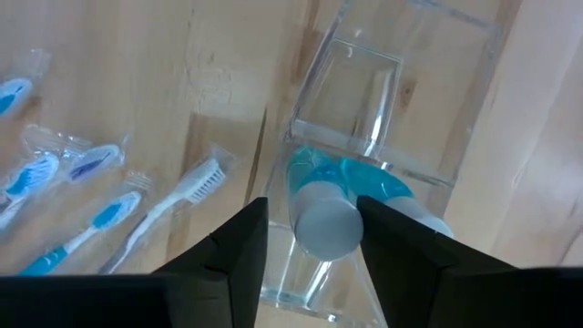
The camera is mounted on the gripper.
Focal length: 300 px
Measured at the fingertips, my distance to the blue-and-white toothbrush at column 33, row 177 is 16.2 cm.
